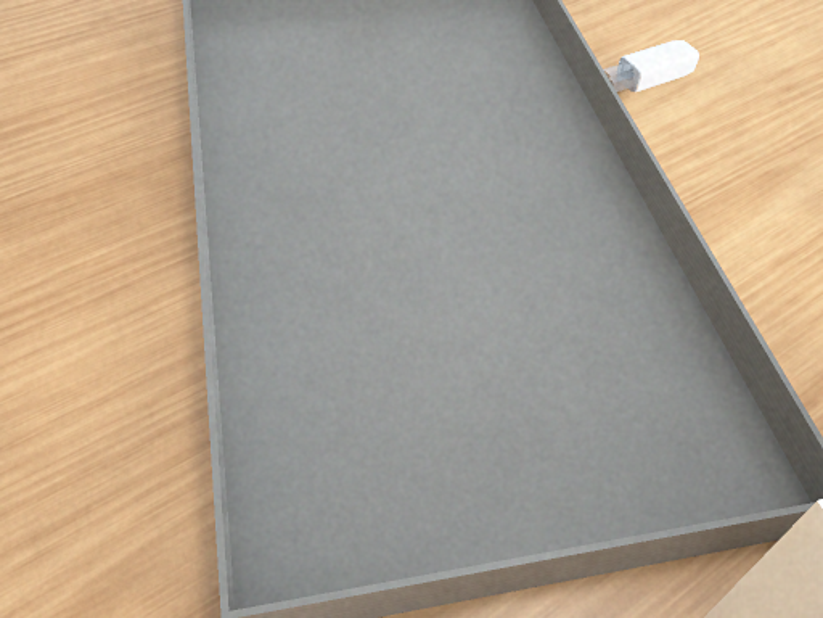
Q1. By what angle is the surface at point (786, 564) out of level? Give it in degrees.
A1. Around 90°

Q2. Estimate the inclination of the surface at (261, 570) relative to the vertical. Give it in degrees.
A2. Around 90°

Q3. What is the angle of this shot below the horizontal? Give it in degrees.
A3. Around 51°

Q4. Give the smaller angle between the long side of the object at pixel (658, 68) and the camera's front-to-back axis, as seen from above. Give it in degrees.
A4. Around 57°

